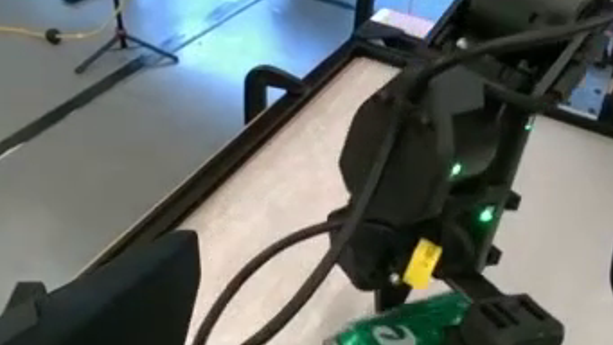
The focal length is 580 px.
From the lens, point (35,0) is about 274.3 cm away.
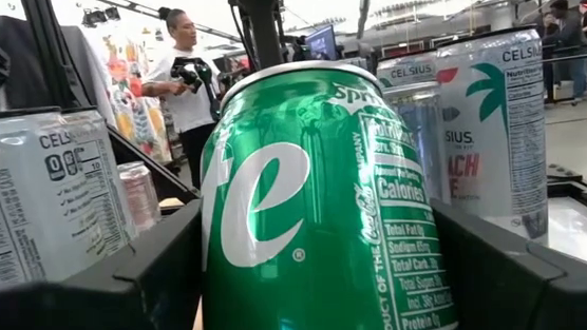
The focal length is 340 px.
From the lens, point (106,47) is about 303.2 cm away.
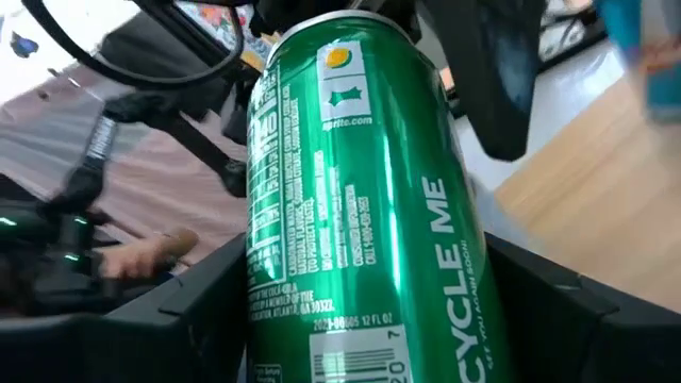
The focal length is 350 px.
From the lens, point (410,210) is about 7.4 cm away.
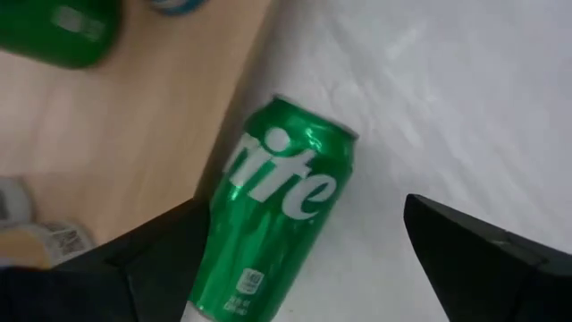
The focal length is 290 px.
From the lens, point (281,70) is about 20.8 cm away.
